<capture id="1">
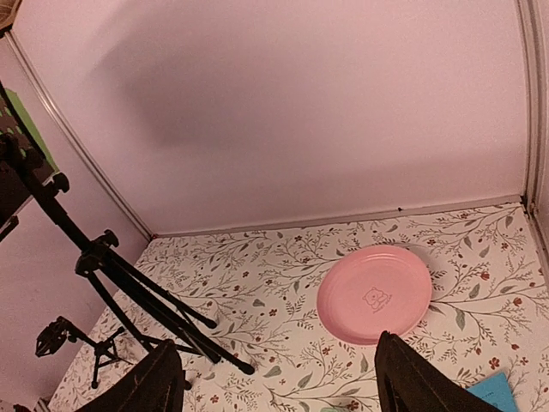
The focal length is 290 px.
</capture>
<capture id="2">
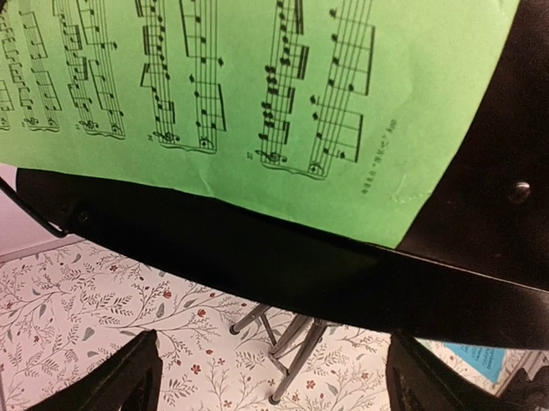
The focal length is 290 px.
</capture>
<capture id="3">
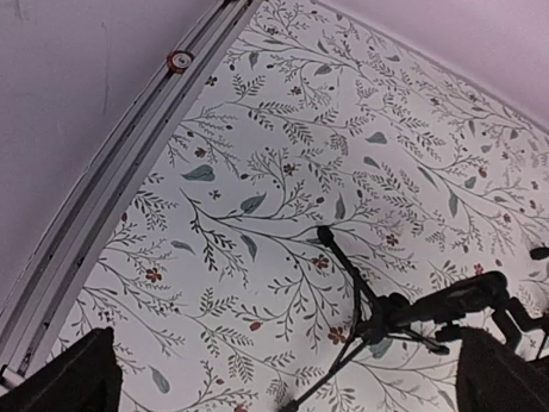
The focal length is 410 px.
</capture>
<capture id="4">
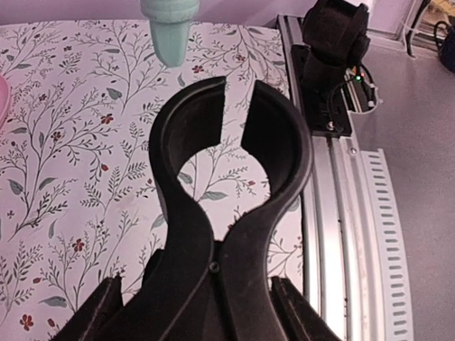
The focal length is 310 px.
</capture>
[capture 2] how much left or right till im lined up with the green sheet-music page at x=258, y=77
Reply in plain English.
Laterally, the green sheet-music page at x=258, y=77 lies away from the gripper tips by 4 millimetres left.

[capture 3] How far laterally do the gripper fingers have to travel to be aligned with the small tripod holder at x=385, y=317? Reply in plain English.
To be in line with the small tripod holder at x=385, y=317, the fingertips should slide 78 millimetres right.

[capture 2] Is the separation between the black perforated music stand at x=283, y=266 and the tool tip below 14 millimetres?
no

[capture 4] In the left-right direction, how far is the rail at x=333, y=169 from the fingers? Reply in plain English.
The sideways correction needed to align the end effector with the rail at x=333, y=169 is 176 millimetres right.

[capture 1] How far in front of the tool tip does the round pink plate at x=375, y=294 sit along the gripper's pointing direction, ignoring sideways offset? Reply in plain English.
Counting only the direction the gripper points, the round pink plate at x=375, y=294 is ahead of the jaw tips by 290 millimetres.

